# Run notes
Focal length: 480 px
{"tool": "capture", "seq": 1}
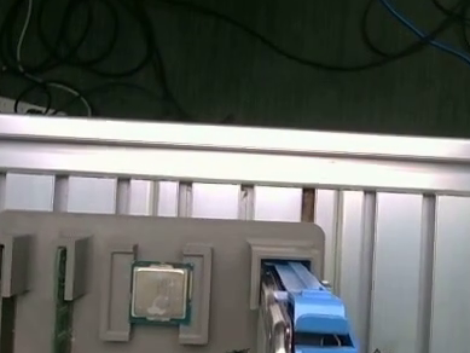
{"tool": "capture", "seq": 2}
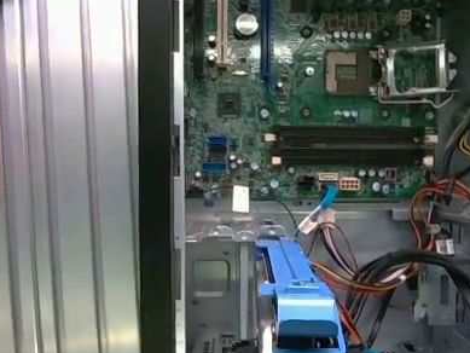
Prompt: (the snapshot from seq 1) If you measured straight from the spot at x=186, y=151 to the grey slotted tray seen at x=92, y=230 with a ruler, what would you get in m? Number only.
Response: 0.08

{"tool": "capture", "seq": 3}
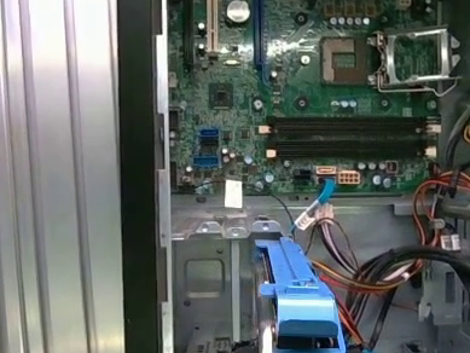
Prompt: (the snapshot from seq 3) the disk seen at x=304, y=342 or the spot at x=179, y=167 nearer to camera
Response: disk seen at x=304, y=342

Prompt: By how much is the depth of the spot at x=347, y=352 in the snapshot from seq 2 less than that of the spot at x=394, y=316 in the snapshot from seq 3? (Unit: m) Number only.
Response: 0.30

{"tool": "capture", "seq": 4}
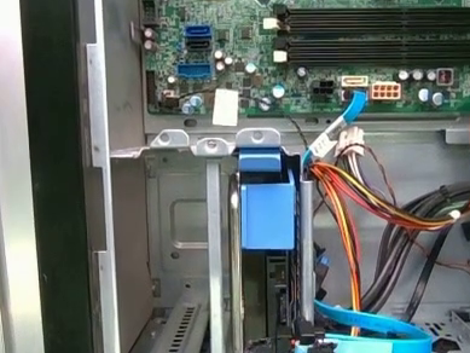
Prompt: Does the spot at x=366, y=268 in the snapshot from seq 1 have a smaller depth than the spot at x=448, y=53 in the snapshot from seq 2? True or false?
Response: True.

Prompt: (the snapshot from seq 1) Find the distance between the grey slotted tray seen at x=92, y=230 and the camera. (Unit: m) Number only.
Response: 0.30

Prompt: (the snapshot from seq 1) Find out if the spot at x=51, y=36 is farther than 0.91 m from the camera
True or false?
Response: True.

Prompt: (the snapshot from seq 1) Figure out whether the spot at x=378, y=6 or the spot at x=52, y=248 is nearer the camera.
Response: spot at x=52, y=248

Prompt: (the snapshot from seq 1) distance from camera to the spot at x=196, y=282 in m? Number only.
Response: 0.29

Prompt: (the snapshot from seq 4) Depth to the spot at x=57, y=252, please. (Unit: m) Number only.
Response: 0.18

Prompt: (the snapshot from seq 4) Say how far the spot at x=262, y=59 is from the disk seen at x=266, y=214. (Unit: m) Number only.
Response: 0.17

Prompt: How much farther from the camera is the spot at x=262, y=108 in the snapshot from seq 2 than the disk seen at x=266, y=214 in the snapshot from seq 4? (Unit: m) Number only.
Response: 0.26

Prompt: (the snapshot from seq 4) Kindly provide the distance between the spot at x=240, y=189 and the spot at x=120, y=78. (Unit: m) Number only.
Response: 0.13

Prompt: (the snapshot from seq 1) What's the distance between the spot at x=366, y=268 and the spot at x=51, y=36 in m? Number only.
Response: 1.10

